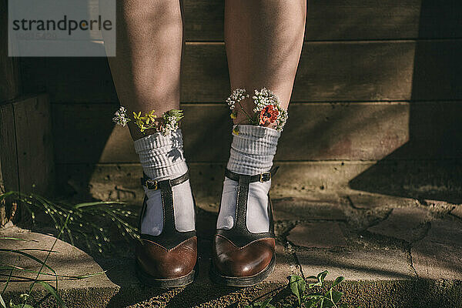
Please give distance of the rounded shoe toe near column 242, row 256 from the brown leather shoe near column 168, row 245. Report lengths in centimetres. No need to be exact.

12 centimetres

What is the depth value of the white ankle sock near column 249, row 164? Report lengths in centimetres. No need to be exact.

118 centimetres

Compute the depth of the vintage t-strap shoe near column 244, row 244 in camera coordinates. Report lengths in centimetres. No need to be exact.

112 centimetres

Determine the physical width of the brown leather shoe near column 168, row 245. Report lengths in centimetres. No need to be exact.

9 centimetres

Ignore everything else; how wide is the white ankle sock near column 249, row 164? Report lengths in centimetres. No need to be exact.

7 centimetres

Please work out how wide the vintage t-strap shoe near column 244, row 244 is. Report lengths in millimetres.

90 millimetres

